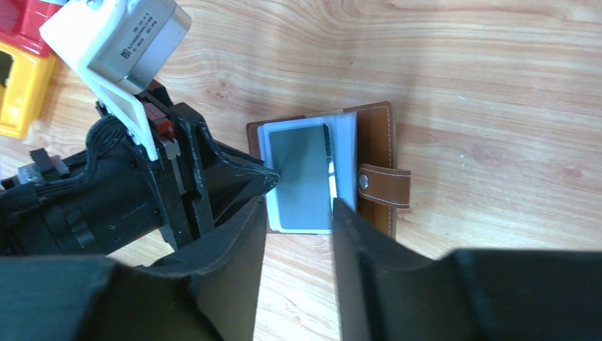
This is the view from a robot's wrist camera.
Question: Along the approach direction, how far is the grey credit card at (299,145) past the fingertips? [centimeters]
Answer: 9.2 cm

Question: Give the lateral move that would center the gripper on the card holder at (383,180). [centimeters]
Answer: Right 6.0 cm

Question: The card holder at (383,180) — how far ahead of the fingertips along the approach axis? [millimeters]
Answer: 36 mm

